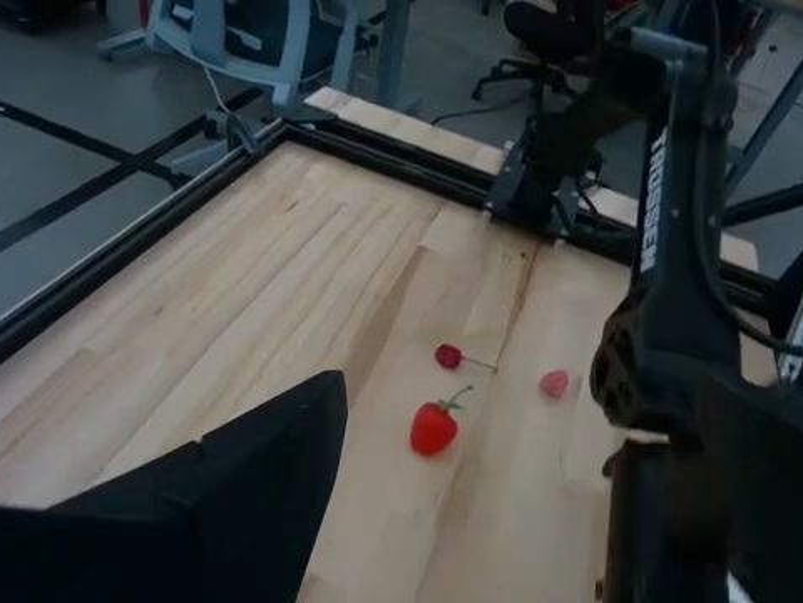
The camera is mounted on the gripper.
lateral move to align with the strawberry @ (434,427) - left by 0.046 metres
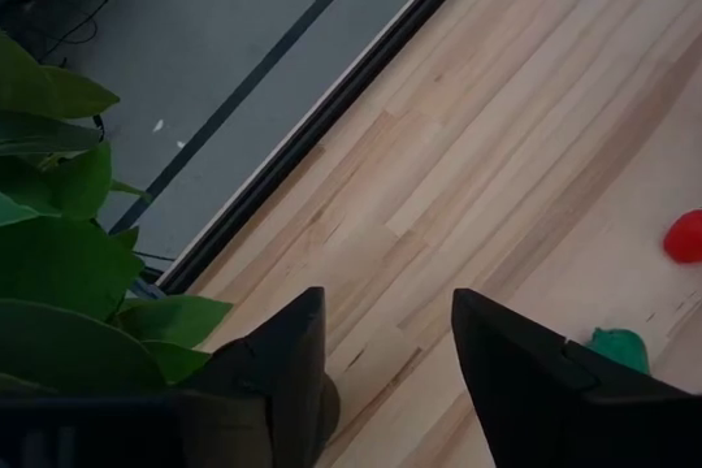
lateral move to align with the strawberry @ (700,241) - right by 0.265 metres
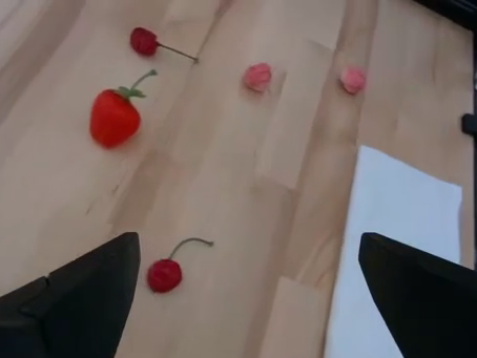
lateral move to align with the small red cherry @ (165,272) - left by 0.050 metres
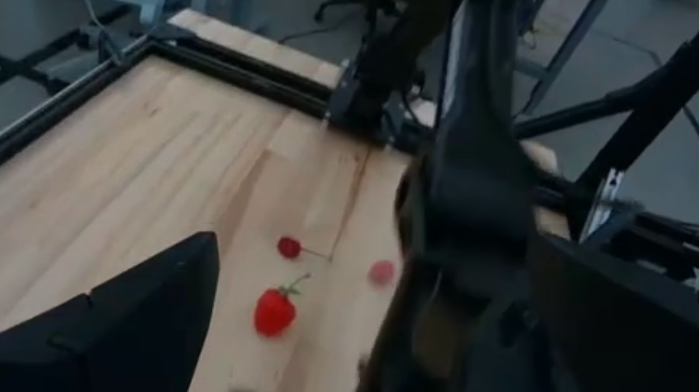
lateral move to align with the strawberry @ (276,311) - left by 0.065 metres
